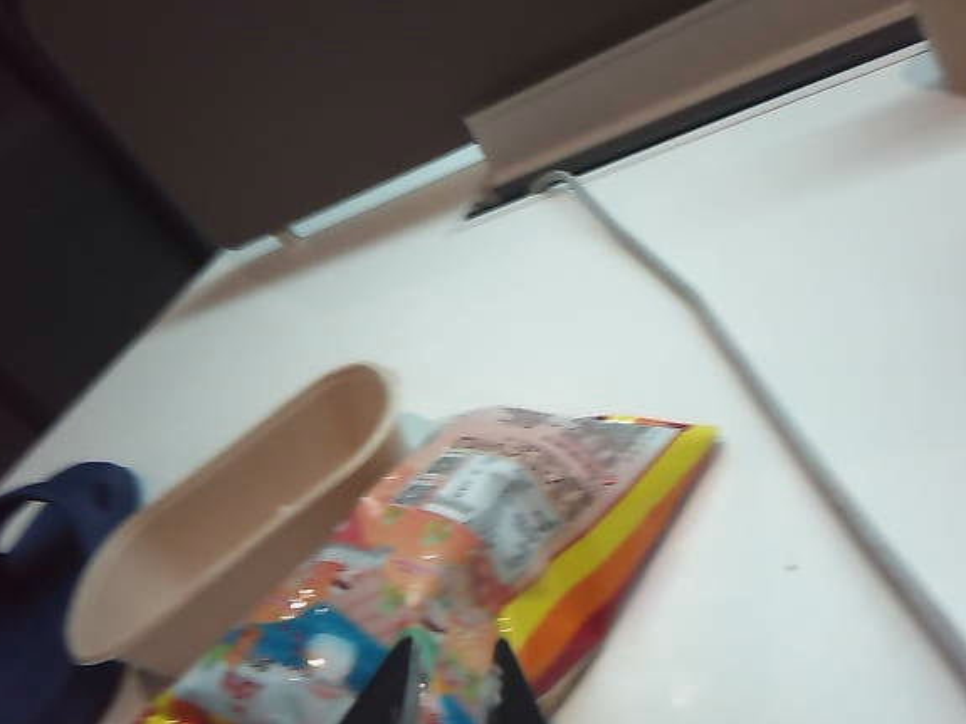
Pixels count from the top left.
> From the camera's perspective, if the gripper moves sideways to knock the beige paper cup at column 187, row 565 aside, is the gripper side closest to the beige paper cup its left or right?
left
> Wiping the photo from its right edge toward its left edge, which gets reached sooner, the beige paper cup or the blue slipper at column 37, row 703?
the beige paper cup
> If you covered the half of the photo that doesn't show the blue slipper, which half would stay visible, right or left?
left
